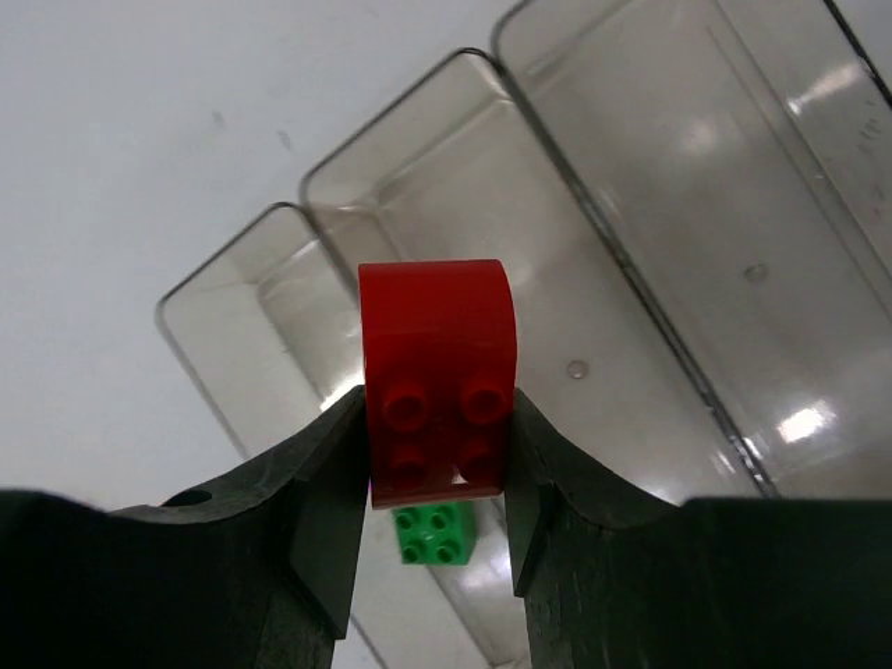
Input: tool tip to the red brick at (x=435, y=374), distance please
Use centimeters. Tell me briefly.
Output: The red brick at (x=435, y=374) lies roughly 2.9 centimeters from the fingertips.
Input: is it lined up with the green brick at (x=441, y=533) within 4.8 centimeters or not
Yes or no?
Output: no
